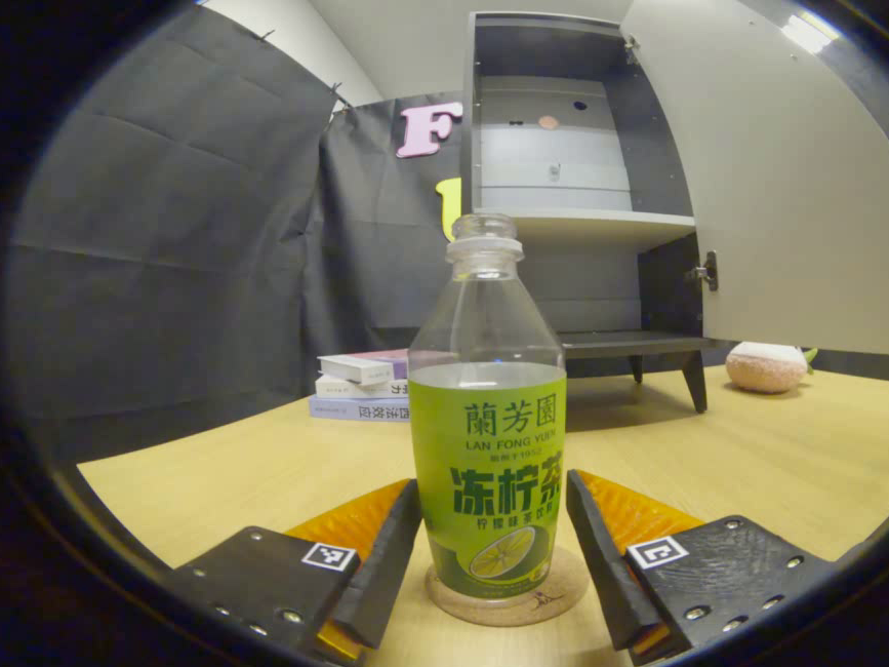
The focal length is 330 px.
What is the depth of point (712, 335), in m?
0.213
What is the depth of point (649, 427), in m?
0.224
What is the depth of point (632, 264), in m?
0.364
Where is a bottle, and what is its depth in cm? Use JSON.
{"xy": [488, 379], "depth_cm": 8.9}
